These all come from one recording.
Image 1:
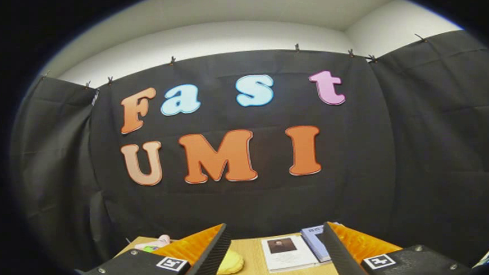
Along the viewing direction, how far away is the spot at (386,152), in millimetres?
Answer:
868 millimeters
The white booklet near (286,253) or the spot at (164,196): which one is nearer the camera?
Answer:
the white booklet near (286,253)
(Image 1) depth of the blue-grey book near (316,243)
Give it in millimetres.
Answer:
611 millimeters
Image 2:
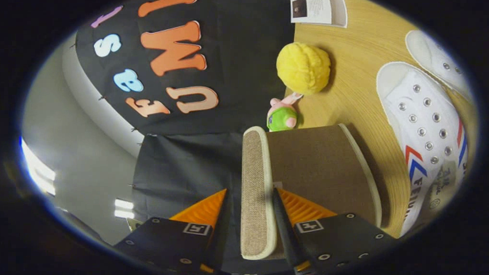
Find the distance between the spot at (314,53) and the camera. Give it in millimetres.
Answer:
241 millimeters
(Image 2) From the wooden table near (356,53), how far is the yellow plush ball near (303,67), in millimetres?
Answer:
115 millimeters
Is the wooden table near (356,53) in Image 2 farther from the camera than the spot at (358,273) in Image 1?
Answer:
yes
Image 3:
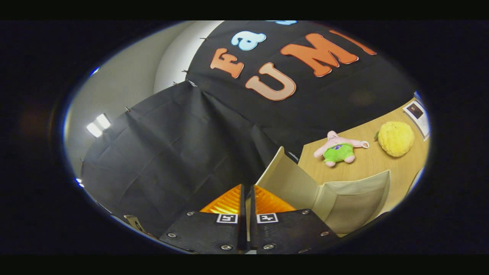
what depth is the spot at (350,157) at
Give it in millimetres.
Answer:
359 millimeters
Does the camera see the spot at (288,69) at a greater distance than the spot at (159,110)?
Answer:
no
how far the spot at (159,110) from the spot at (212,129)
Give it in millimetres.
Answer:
444 millimeters
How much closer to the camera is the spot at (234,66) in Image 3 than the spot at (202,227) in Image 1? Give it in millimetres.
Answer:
122 millimeters
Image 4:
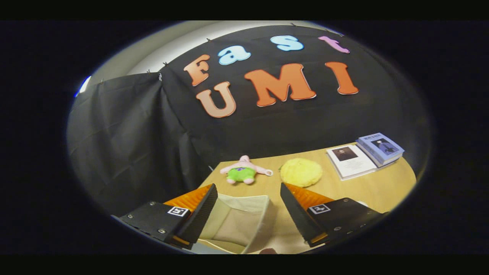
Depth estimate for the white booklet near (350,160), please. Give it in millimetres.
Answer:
439 millimeters
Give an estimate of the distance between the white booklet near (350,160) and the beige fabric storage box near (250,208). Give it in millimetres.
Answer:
503 millimeters
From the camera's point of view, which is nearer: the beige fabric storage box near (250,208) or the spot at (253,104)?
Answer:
the beige fabric storage box near (250,208)
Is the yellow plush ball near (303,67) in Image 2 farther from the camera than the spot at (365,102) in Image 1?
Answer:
no
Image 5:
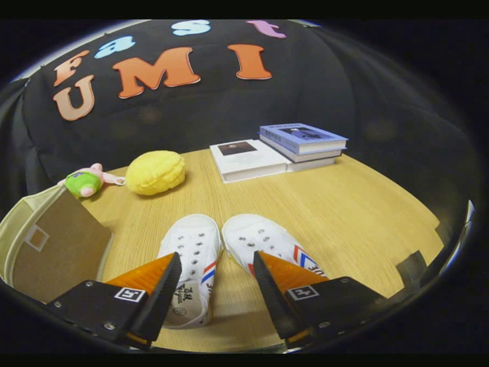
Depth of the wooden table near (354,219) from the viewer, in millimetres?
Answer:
283 millimeters
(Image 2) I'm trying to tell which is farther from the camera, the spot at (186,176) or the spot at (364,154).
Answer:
the spot at (186,176)
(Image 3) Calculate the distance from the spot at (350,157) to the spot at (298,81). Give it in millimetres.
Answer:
543 millimeters
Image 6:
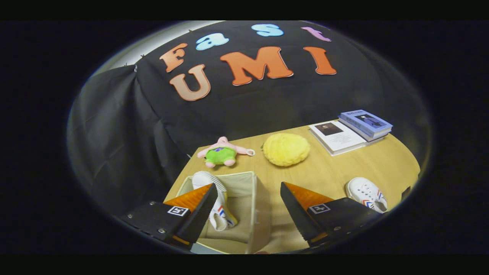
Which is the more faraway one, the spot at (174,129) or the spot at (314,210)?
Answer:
the spot at (174,129)
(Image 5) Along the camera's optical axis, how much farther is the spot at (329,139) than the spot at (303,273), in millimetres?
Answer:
336 millimeters
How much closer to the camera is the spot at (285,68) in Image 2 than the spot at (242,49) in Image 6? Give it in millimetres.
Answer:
226 millimeters
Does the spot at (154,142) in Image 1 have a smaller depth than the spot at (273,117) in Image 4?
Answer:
no
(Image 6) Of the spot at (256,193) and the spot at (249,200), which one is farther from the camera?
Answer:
the spot at (249,200)
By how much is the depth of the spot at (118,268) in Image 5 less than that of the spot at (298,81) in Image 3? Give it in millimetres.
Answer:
418 millimeters
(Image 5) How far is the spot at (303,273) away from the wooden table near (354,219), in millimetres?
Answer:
248 millimeters
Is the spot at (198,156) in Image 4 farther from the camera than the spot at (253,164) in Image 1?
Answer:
yes
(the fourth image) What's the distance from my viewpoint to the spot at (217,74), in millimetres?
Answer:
721 millimeters
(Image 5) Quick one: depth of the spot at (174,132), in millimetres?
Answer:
713 millimeters
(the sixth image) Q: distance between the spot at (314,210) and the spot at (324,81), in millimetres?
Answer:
830 millimeters
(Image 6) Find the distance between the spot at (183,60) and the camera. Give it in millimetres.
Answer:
567 millimeters
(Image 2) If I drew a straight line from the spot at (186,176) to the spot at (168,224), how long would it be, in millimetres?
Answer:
1141 millimeters
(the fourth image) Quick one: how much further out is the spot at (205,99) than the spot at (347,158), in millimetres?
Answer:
370 millimeters
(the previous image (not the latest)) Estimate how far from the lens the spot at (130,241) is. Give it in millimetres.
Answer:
250 millimeters
